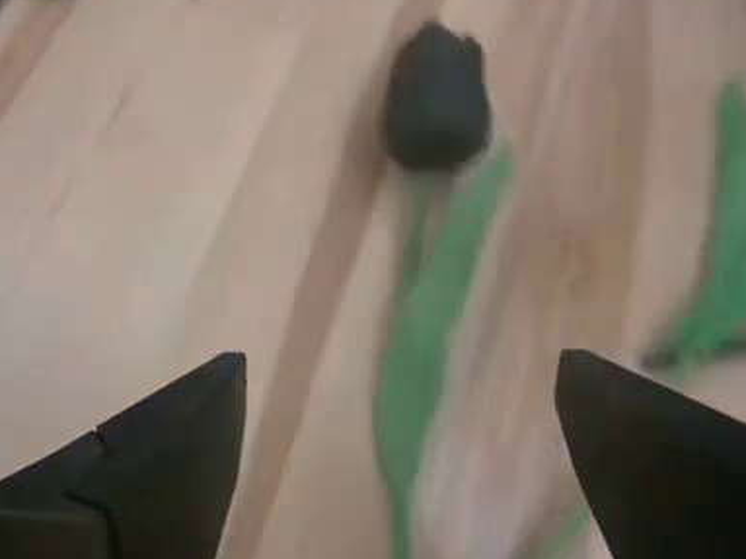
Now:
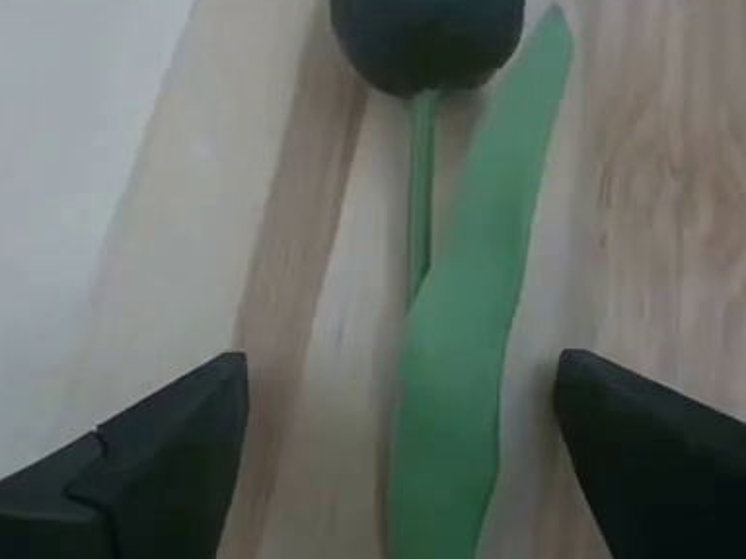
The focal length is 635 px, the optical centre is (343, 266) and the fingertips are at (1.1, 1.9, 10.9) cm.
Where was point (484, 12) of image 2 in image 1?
[469, 138]
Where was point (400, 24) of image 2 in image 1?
[418, 132]
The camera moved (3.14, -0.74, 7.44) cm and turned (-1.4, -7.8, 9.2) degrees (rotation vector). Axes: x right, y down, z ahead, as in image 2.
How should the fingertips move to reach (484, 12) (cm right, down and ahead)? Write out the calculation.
Same point in image 1: (469, 138)
Lens distortion: small
Without the rotation = (469, 138) rotated by (1.4, 7.8, -9.2) degrees = (538, 91)
Disparity in y = 91 - 12 = 79 px
Pixels from centre = 91 - 266 = -175 px
Depth = (focal length · move down - pixels from centre · move ahead) / disparity = (635 · (-0.74) - (-175) · 7.44) / 79 = (-469.9 - (-1302)) / 79 = 832.1 / 79 = 10.5 cm
Right of the camera = (x - centre x) · depth / focal length = (484 - 343) · 10.5 / 635 = 2.3 cm
Down from the camera = (y - centre y) · depth / focal length = (12 - 266) · 10.5 / 635 = -4.2 cm
Offset = (right, down, depth) - fingertips = (2.3, -4.2, 10.5) - (1.1, 1.9, 10.9) = (1.2, -6.1, -0.4) cm
Would closing now pinch that exact spot? no
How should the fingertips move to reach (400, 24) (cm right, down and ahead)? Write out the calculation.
Same point in image 1: (418, 132)
Lens distortion: small
Without the rotation = (418, 132) rotated by (1.4, 7.8, -9.2) degrees = (483, 95)
Disparity in x = 483 - 400 = 83 px
Pixels from centre = 483 - 343 = 140 px
Depth = (focal length · move right - pixels from centre · move ahead) / disparity = (635 · 3.14 - 140 · 7.44) / 83 = (1993.9 - 1041.6) / 83 = 952.3 / 83 = 11.5 cm
Right of the camera = (x - centre x) · depth / focal length = (400 - 343) · 11.5 / 635 = 1.0 cm
Down from the camera = (y - centre y) · depth / focal length = (24 - 266) · 11.5 / 635 = -4.4 cm
Offset = (right, down, depth) - fingertips = (1.0, -4.4, 11.5) - (1.1, 1.9, 10.9) = (-0.1, -6.3, 0.6) cm
Would closing now pinch that exact spot? no
